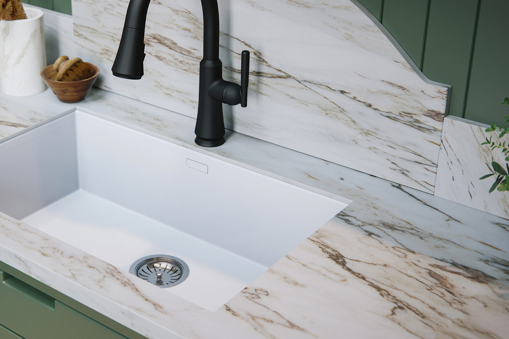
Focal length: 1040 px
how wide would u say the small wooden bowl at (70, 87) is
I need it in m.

0.10 meters

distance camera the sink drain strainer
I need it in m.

1.94 meters

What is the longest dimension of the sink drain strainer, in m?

0.11 meters

